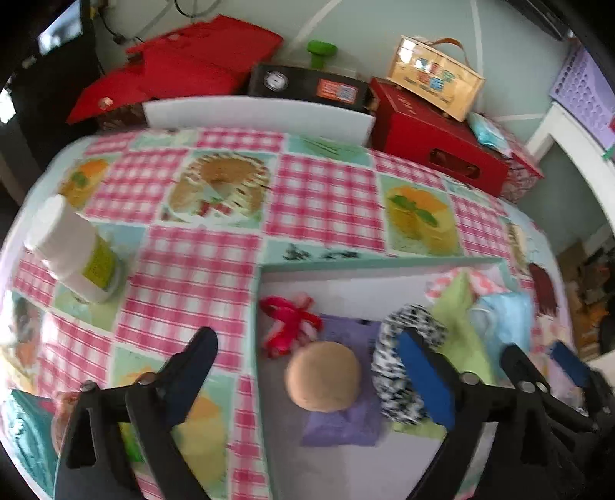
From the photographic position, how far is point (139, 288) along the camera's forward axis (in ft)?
0.58

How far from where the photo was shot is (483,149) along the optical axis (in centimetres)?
35.6

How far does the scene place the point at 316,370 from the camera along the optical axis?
139 mm

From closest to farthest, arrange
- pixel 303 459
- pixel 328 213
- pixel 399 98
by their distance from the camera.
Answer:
pixel 303 459 < pixel 328 213 < pixel 399 98

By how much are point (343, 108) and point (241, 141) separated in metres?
0.17

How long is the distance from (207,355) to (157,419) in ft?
0.16

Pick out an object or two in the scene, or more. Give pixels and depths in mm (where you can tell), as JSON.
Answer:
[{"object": "shallow box", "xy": [279, 442], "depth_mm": 137}, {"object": "leopard-print scrunchie", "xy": [400, 369]}, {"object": "red hair tie", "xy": [286, 323]}, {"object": "purple packet", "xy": [346, 423], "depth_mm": 138}, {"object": "white bottle", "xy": [73, 258]}, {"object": "tan round puff", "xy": [325, 375], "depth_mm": 139}]

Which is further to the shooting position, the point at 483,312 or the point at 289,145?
the point at 289,145

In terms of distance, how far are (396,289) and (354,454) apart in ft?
0.50

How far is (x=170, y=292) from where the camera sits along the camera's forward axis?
0.598ft

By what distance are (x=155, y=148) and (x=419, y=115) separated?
0.46 m

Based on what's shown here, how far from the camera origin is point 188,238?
0.21 metres

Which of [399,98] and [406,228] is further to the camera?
[399,98]

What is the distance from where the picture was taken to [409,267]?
0.681 ft

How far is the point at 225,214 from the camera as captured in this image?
225 millimetres

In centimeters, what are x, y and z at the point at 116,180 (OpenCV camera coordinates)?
(-25.5, -11.3, 22.6)

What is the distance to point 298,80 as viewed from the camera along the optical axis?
10.82 inches

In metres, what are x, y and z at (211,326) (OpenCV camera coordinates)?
(-0.076, 0.050, 0.175)
